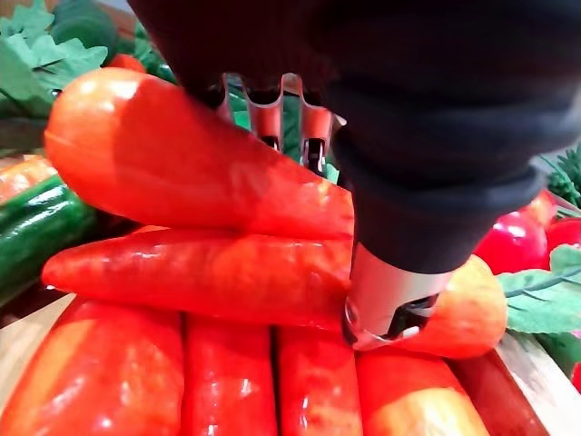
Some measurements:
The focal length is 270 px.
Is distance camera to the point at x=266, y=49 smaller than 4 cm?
No.

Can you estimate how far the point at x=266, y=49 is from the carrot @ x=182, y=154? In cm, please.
4.8

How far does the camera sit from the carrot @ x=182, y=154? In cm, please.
9.4

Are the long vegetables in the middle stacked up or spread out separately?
Stacked in a pile

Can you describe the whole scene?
A black gripper with silver-coloured tips reaches down from the top over a heap of glossy red-orange, carrot-like vegetables. Dark green vegetables and leaves are on the left, and round red items with more greenery are on the right. Pale wooden edges show near the bottom corners.

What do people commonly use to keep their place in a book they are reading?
A bookmark

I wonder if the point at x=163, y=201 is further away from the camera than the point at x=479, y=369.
No.

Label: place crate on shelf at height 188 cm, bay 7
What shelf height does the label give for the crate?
The label gives a shelf height of 188 cm.

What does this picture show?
A dark robotic gripper with metallic fingertips is reaching over a pile of shiny red-orange, carrot-shaped vegetables.

